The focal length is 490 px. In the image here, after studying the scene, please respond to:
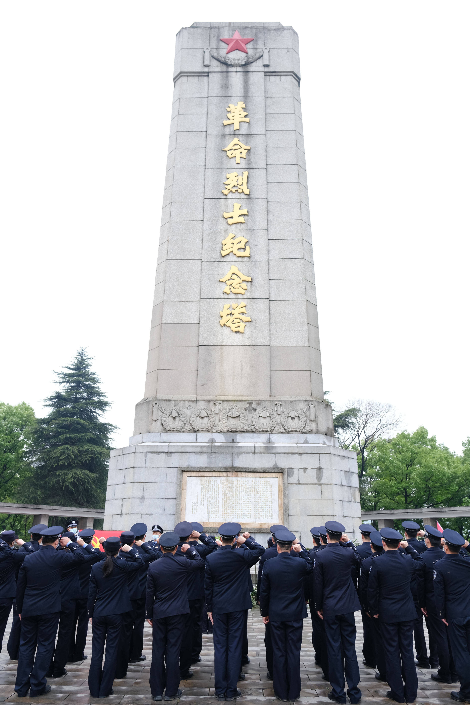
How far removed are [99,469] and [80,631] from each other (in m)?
22.9

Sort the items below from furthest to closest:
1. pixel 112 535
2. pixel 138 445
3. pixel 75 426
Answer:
pixel 75 426 → pixel 138 445 → pixel 112 535

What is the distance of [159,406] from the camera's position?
1230cm

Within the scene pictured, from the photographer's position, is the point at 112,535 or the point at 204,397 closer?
the point at 112,535

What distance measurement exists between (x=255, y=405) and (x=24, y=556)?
23.4 feet

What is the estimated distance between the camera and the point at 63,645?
18.9 ft

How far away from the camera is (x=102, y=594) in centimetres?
526

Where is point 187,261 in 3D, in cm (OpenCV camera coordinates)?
(-134, -254, 1379)

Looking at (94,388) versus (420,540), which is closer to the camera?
(420,540)

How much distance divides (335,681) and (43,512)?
17130mm

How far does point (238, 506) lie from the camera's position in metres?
11.1

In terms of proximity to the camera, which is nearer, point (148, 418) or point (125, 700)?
point (125, 700)

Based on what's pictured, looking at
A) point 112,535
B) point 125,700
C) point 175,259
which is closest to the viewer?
point 125,700

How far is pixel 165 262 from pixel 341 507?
25.9 ft

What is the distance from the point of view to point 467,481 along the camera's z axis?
31.6 metres

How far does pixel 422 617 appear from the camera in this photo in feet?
23.1

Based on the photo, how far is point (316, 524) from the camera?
36.2ft

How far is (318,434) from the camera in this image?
472 inches

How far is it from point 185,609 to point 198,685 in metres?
0.90

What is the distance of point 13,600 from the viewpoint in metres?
6.05

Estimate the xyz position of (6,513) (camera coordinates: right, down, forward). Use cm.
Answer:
(-1088, 769, 2356)

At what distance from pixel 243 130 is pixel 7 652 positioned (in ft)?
46.3

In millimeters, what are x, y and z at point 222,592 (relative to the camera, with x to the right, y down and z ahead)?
(-136, 2557, 5270)
